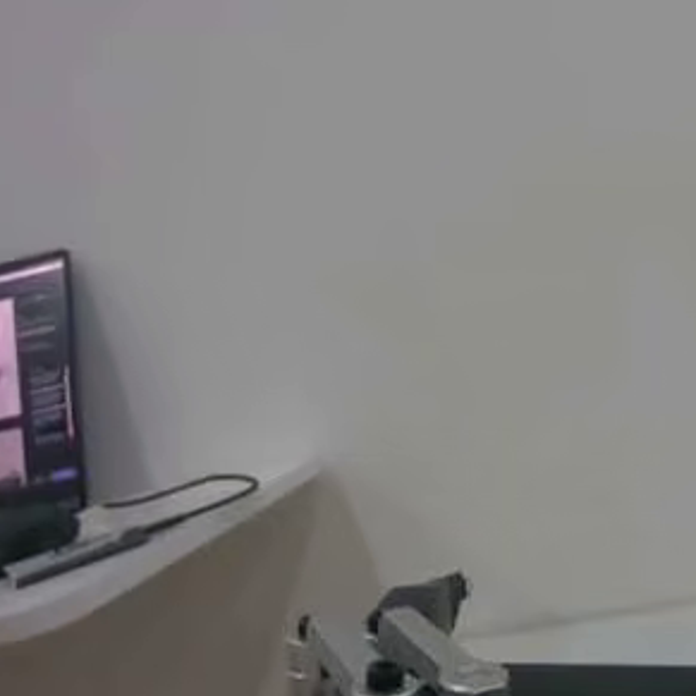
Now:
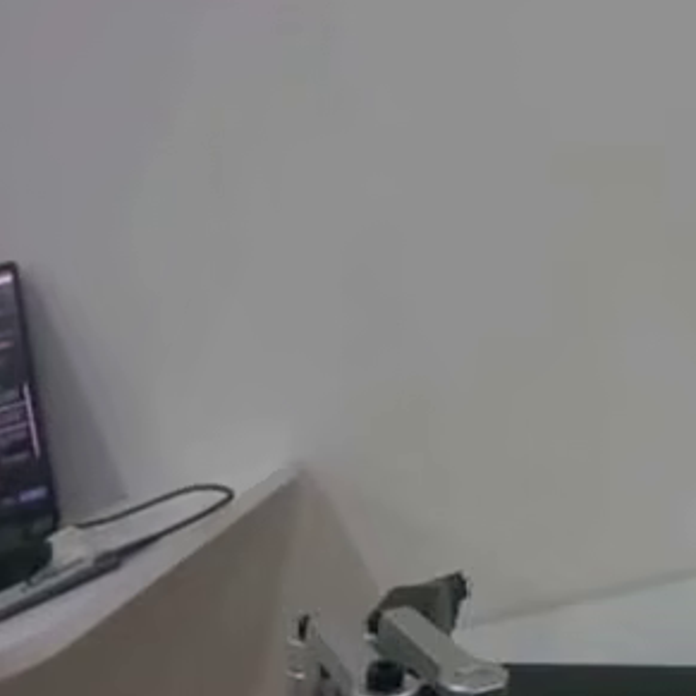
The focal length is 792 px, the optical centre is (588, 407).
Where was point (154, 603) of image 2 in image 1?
[169, 592]
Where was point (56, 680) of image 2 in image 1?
[66, 662]
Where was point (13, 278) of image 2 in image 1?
[64, 265]
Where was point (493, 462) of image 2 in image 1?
[513, 474]
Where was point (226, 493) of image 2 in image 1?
[250, 483]
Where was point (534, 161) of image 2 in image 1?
[574, 182]
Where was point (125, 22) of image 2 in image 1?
[193, 28]
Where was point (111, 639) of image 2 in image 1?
[123, 625]
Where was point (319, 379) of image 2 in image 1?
[349, 380]
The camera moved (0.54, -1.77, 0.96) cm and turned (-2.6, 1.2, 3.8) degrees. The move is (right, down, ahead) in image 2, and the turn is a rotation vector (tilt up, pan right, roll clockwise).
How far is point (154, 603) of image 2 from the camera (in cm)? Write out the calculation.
In image 1: (169, 592)
Lens distortion: small
Without the rotation = (169, 592) rotated by (2.6, -1.2, -3.8) degrees = (164, 584)
Disparity in y = 584 - 603 = -19 px
Pixels from centre = 584 - 407 = 177 px
Depth = (focal length * move down - pixels from centre * move ahead) / disparity = (792 * (-1.77) - 177 * 0.96) / (-19) = (-1401.84 - 169.92) / (-19) = -1571.76 / (-19) = 82.7 cm
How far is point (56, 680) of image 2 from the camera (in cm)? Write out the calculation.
In image 1: (66, 662)
Lens distortion: too large to triangulate
Depth by eye: about 84.1 cm
